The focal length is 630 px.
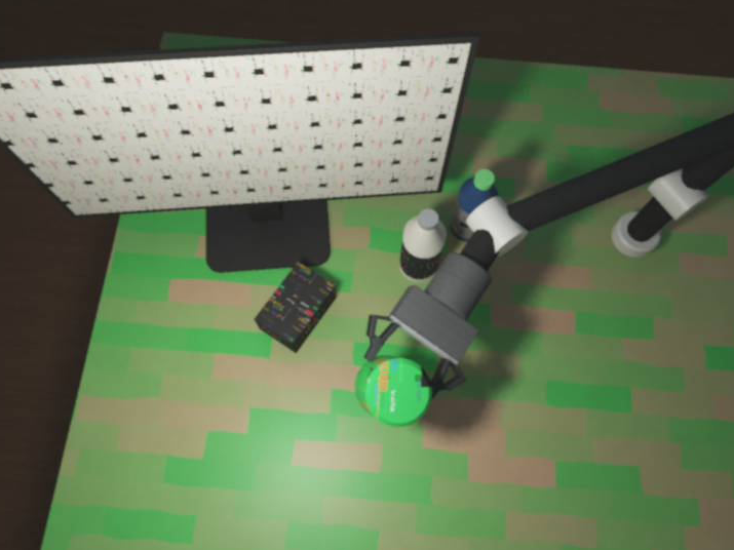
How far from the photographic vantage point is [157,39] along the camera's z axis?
2.264m

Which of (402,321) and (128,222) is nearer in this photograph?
(402,321)

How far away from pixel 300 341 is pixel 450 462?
313mm

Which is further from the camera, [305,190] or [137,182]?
[305,190]

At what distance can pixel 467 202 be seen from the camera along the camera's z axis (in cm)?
102.8

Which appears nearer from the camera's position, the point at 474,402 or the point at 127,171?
the point at 127,171

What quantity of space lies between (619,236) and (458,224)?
0.954 ft

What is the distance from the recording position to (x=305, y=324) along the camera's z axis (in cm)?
102.8

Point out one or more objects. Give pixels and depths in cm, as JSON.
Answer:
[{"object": "bottle", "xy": [422, 246], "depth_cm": 98.6}, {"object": "box", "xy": [296, 307], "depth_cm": 103.8}, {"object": "jar", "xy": [393, 390], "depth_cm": 81.3}]

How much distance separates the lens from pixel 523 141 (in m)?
1.222

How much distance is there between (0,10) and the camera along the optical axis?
2.303 metres

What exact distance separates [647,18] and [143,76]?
2.148m

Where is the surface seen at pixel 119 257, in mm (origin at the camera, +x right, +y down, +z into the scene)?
(-438, -32, 1136)

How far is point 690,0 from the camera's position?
2341mm

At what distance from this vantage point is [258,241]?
1.136 metres

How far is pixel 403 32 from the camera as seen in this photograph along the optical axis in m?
2.282

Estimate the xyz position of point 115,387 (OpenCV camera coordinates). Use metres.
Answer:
(-0.414, 0.186, 1.056)

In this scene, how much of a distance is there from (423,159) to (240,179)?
28.2 cm
